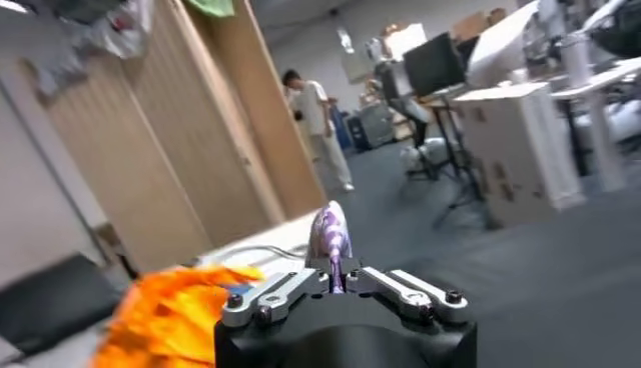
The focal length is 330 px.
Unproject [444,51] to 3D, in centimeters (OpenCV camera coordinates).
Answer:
(76.9, -83.6, 204.5)

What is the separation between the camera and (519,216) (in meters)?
1.65

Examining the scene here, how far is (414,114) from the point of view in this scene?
12.189ft

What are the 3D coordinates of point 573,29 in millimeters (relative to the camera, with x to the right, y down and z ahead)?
(1829, -1129, 2361)

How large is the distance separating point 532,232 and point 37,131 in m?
4.05

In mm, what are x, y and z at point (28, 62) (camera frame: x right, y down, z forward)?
(-1650, -692, 1840)

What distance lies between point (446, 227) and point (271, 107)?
1.51m

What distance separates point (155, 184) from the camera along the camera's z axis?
2.09 metres

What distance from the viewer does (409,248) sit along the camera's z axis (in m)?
2.37

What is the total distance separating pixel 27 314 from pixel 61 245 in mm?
2542

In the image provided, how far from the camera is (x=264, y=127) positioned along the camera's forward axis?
225.5cm

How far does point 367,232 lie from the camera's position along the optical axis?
296.6 cm

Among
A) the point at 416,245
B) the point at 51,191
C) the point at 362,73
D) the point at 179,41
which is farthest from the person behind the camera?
the point at 362,73

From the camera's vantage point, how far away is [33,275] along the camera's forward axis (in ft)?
3.20

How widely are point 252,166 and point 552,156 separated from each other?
147.3cm

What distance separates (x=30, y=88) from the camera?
74.14 inches

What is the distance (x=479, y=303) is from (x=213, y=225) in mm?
1903

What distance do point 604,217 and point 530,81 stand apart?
64.36 inches

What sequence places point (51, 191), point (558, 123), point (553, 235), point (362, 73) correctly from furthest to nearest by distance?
point (362, 73) > point (51, 191) > point (558, 123) > point (553, 235)

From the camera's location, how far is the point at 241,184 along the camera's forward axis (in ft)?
6.43

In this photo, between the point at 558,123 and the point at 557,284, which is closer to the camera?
the point at 557,284

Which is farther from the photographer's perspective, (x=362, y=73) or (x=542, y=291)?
(x=362, y=73)

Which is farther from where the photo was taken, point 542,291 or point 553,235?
point 553,235
